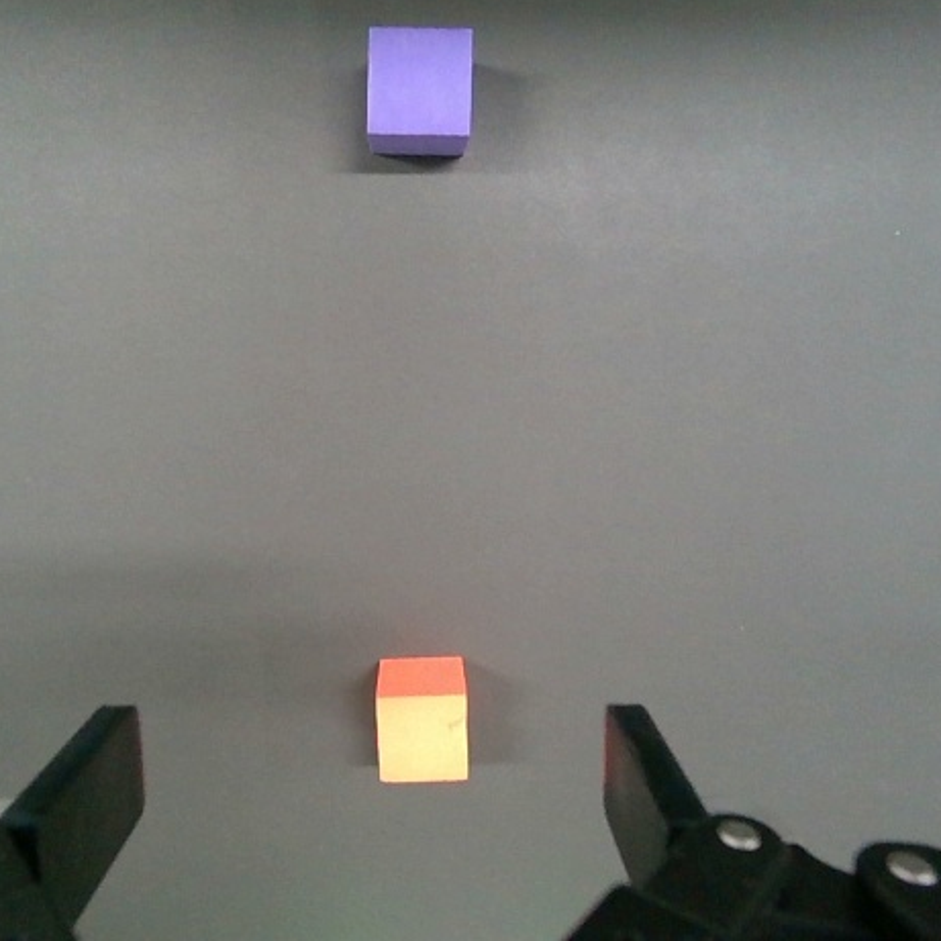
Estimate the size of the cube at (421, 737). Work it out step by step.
Real span: about 8.4 cm
Edges: (421, 658), (421, 782)
Span in the image = 782 - 658 = 124 px
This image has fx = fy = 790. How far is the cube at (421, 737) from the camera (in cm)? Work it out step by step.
Distance from the camera = focal length * real span / span in the image = 790 * 8.4 / 124 = 53.5 cm
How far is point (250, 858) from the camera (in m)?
0.613
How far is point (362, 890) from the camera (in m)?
0.617
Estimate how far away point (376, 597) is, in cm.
57.6
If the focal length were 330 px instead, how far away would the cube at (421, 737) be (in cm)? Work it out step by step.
Distance from the camera = focal length * real span / span in the image = 330 * 8.4 / 124 = 22.4 cm
